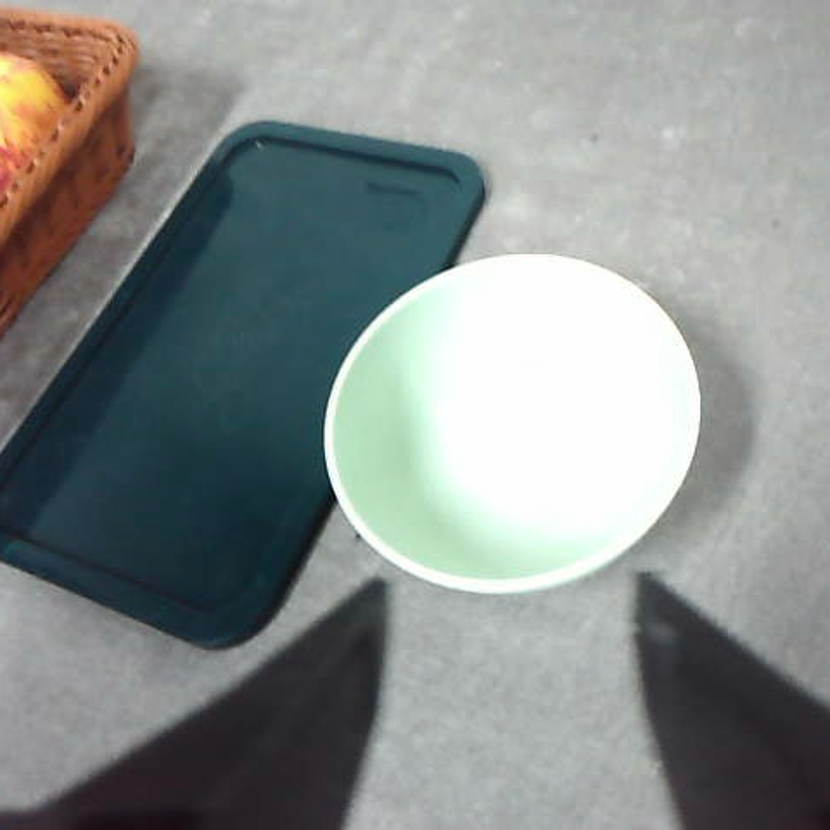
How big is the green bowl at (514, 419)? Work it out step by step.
Actual size ≈ 13.5 cm
Opposite edges: (325, 423), (697, 423)
Apparent size = 697 - 325 = 372 px
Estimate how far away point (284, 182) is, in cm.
42.7
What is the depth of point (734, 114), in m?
0.402
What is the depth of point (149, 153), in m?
0.462
